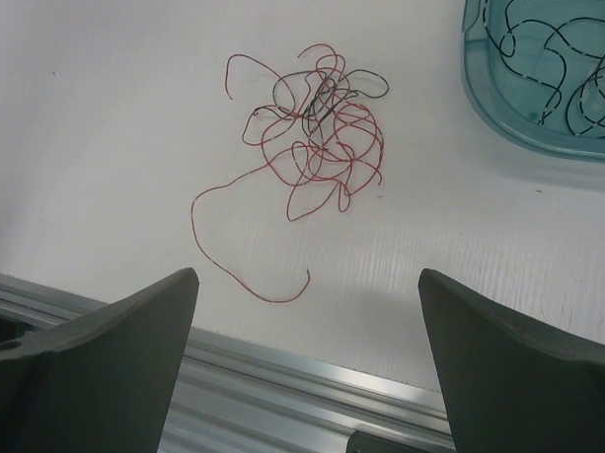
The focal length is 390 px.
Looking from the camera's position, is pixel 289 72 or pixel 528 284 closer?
pixel 528 284

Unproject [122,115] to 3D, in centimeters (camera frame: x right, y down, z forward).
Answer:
(-22.2, -13.7, 47.6)

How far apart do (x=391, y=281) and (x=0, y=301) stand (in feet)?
1.611

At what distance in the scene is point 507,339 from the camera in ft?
0.270

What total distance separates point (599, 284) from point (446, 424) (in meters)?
0.169

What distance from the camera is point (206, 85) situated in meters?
0.442

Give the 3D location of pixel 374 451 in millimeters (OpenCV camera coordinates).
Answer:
(62, 193, 322)

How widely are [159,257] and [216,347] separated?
0.121 metres

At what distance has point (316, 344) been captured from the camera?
0.362 meters

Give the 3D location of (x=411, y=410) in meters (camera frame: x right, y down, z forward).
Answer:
(0.095, 0.160, 0.328)

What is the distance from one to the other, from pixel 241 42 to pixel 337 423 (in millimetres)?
412

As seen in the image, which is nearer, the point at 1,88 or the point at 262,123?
the point at 262,123

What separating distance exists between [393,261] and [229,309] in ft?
0.567

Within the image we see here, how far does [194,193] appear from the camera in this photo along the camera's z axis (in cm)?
42.6

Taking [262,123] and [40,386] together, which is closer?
[40,386]

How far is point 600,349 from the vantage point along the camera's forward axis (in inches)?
2.85

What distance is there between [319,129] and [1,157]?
1.473 ft

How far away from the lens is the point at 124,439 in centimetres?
9.3

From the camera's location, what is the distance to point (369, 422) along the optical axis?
334mm

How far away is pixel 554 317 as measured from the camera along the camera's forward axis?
30.3cm

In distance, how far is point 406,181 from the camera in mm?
354

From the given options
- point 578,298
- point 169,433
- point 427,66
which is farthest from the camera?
point 169,433

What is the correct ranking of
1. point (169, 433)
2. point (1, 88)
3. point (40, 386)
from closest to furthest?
point (40, 386) < point (169, 433) < point (1, 88)
